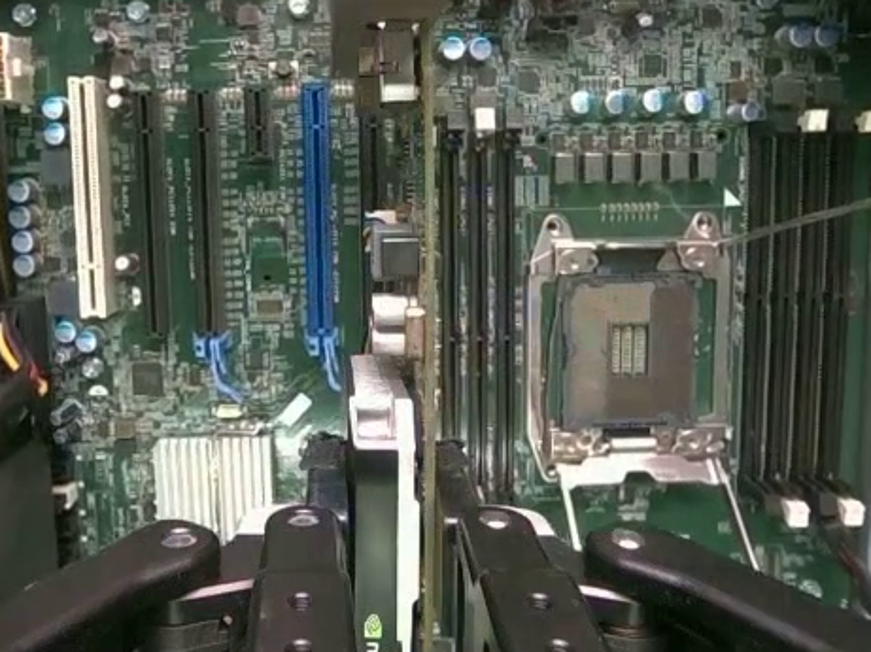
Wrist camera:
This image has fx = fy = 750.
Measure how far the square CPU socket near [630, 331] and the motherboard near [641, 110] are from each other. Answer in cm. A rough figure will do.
Somewhere around 8 cm.
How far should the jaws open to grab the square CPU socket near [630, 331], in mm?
Roughly 52 mm.
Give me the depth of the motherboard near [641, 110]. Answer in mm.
269 mm, roughly.
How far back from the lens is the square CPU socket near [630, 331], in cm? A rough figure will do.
That's 28 cm.
